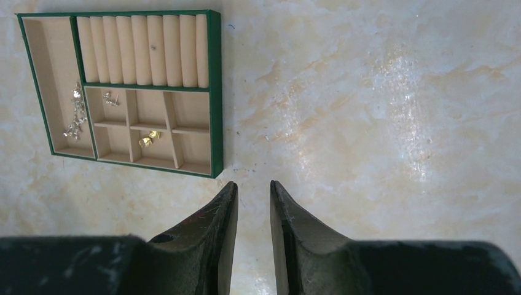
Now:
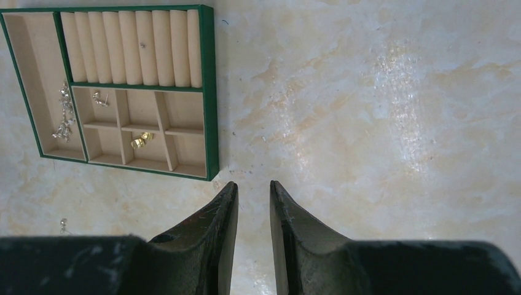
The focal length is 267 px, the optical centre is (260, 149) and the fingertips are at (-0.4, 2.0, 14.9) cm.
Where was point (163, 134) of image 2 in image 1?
[170, 133]
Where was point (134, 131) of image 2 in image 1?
[143, 129]
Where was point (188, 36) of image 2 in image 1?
[197, 39]
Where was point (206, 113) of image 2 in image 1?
[212, 112]
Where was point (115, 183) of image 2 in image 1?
[122, 181]
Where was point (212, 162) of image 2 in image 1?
[216, 160]
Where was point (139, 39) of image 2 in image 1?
[150, 42]
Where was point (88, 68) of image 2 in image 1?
[101, 69]
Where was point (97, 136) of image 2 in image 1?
[106, 135]
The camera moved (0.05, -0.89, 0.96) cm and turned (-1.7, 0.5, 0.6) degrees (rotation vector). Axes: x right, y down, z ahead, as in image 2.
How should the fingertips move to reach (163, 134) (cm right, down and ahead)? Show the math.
Same point in image 1: (170, 133)
Lens distortion: small
Without the rotation = (170, 133) rotated by (1.7, -0.5, -0.6) degrees = (167, 126)
Disparity in y = 126 - 134 = -8 px, too small to triangulate
Depth by eye: about 25.6 cm
Right of the camera = (x - centre x) * depth / focal length = (163 - 260) * 25.6 / 267 = -9.3 cm
Down from the camera = (y - centre y) * depth / focal length = (134 - 149) * 25.6 / 267 = -1.4 cm
From the fingertips = (right, down, depth) - fingertips = (-9.3, -1.4, 25.6) - (-0.4, 2.0, 14.9) = (-8.9, -3.4, 10.7) cm
If I closed now, would that point be between the fingertips? no
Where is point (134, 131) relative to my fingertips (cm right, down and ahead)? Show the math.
Same point in image 1: (143, 129)
Lens distortion: small
Without the rotation = (143, 129) rotated by (1.7, -0.5, -0.6) degrees = (140, 122)
Disparity in y = 122 - 131 = -9 px, too small to triangulate
Depth by eye: about 26.6 cm
Right of the camera = (x - centre x) * depth / focal length = (134 - 260) * 26.6 / 267 = -12.6 cm
Down from the camera = (y - centre y) * depth / focal length = (131 - 149) * 26.6 / 267 = -1.8 cm
From the fingertips = (right, down, depth) - fingertips = (-12.6, -1.8, 26.6) - (-0.4, 2.0, 14.9) = (-12.2, -3.8, 11.7) cm
If I closed now, would that point be between the fingertips? no
